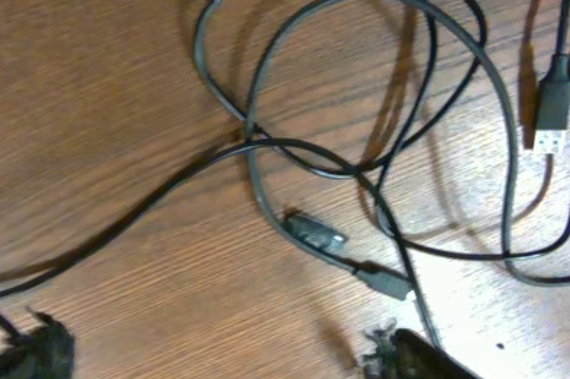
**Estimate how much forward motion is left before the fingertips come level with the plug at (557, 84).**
around 15.4 cm

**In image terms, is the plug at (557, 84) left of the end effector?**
nope

